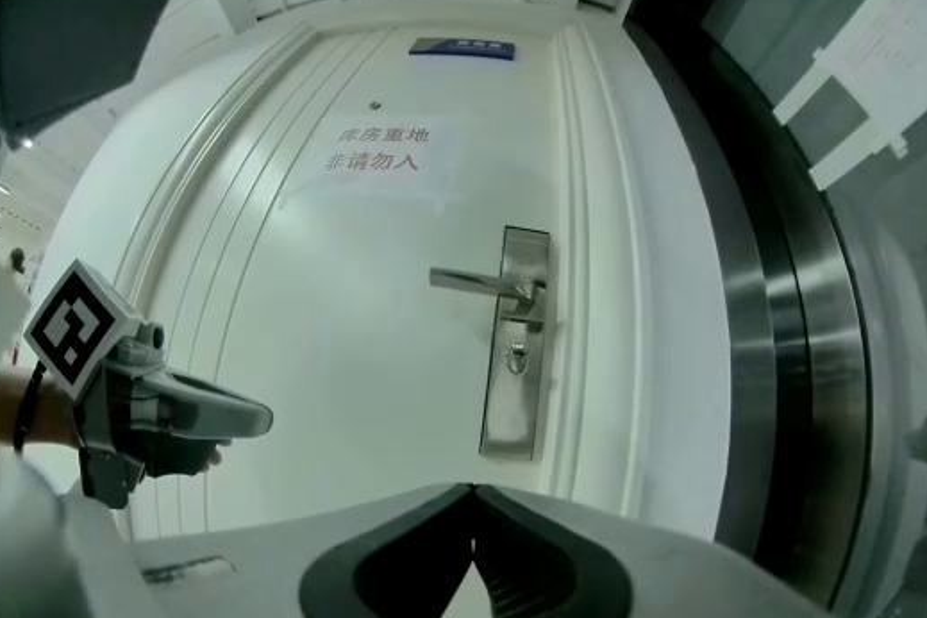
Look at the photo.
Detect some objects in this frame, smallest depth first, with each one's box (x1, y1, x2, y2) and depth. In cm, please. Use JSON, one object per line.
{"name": "silver metal door handle", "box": [429, 268, 534, 309], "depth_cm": 30.8}
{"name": "white door", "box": [152, 27, 557, 534], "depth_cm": 38.2}

